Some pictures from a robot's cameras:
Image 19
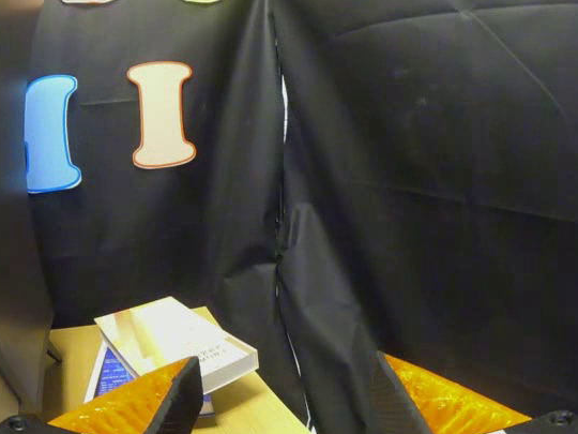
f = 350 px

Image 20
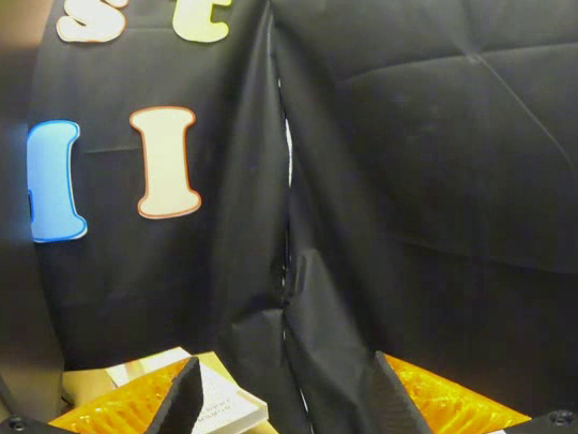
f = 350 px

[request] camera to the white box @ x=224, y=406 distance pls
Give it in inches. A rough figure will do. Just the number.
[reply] 17
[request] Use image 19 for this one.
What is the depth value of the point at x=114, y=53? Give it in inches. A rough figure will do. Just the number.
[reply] 26
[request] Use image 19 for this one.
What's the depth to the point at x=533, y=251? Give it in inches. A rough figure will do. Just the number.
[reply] 17
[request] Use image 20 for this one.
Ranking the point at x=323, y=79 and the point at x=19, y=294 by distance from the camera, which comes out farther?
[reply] point at x=323, y=79
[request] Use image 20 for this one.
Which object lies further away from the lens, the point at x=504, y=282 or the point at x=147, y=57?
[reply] point at x=147, y=57
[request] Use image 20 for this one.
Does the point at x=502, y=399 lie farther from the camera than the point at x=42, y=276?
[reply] No.
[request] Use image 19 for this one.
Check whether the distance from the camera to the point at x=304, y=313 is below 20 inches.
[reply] No.
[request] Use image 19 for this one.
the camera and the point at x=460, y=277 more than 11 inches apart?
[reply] Yes.
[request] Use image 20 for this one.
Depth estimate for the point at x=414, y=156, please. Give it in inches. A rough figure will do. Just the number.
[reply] 23
